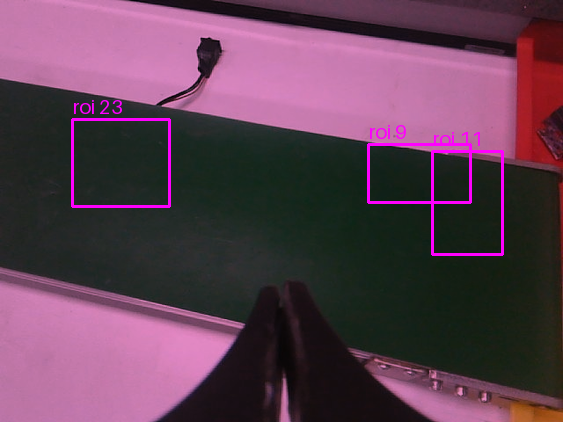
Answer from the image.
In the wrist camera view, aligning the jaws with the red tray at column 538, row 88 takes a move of 24 cm to the right and 3 cm up.
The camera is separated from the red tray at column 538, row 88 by 42 cm.
